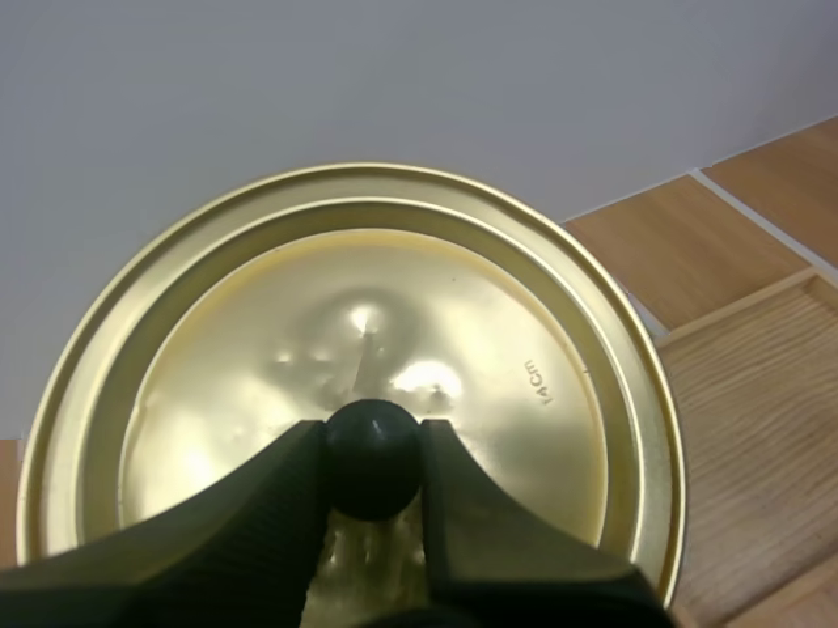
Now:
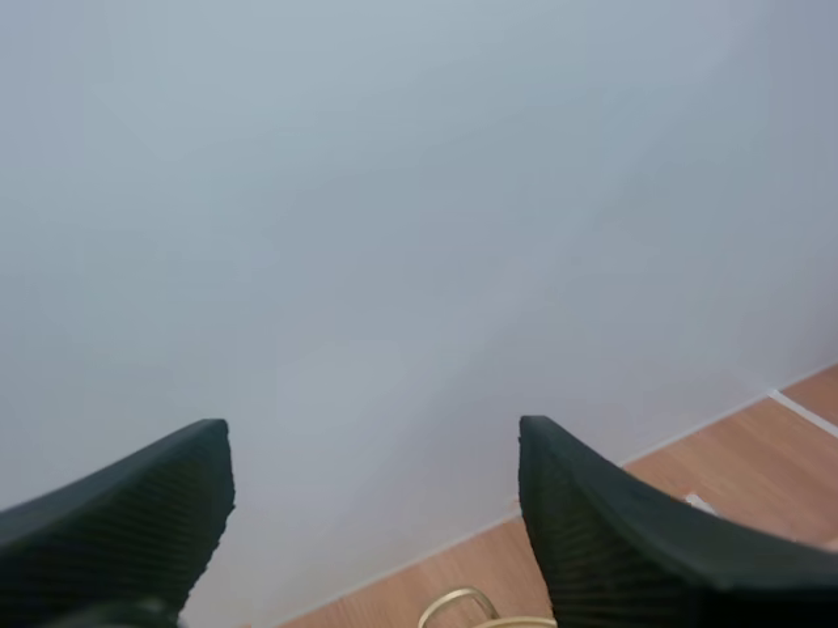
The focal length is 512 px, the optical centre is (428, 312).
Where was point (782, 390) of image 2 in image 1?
[702, 169]
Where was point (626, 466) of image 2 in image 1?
hidden
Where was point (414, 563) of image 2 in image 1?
hidden
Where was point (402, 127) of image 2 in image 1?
out of view
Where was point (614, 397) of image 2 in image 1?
[538, 147]
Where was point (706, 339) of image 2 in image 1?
[650, 87]
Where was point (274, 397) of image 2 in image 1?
[60, 65]
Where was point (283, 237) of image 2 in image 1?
out of view
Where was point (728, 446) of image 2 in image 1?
[641, 220]
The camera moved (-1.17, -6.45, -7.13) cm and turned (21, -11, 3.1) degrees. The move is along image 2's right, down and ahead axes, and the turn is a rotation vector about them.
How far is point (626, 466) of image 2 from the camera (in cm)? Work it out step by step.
Match in image 1: hidden, so can't triangulate
Depth: about 50.3 cm
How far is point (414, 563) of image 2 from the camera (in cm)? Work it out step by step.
Match in image 1: hidden, so can't triangulate
Depth: about 46.2 cm
